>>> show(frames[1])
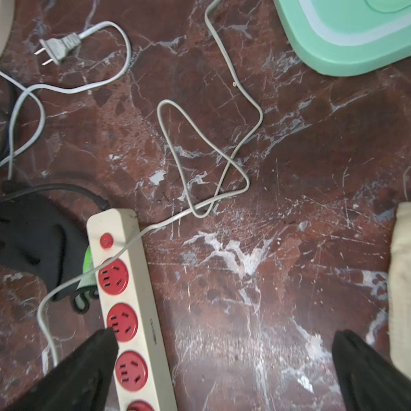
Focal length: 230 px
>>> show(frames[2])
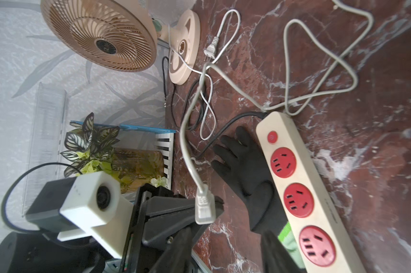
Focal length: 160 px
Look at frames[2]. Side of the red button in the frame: right.
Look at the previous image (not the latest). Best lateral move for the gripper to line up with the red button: left.
